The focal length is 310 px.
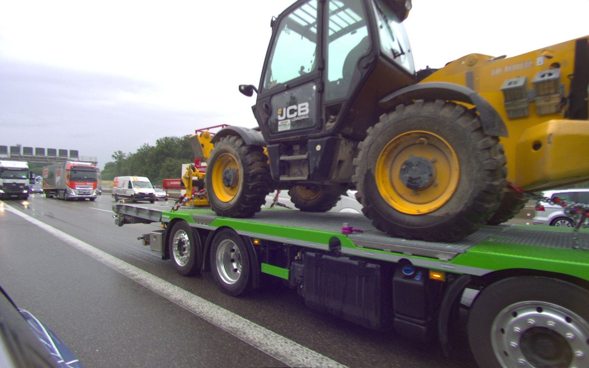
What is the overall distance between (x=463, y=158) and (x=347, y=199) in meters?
1.05

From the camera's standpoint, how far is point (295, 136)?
3.47 meters

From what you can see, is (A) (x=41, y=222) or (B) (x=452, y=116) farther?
(A) (x=41, y=222)

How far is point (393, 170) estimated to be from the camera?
274 centimetres

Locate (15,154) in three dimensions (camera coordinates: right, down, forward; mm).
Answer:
(-53615, -5499, 59691)

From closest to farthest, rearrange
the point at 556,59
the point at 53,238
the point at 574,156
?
1. the point at 574,156
2. the point at 556,59
3. the point at 53,238

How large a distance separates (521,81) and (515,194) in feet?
3.07

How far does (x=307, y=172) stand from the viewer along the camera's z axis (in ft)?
11.3

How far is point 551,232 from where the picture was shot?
2.81 meters

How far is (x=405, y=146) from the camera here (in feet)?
9.12

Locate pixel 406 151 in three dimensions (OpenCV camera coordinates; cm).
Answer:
(106, -28, 279)

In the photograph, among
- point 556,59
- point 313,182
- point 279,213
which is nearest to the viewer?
point 556,59

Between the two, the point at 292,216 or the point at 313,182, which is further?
the point at 292,216

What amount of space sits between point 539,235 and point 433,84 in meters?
1.53

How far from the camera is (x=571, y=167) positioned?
2399mm

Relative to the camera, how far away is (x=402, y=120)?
2631 mm

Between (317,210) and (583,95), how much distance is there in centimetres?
408

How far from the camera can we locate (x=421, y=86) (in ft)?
8.86

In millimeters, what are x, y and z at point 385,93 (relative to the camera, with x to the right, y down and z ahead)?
(899, -818, 2879)

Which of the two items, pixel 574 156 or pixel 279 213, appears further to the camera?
pixel 279 213

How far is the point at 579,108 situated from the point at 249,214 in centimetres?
397

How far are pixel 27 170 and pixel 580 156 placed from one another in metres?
42.3

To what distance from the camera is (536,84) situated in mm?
2574
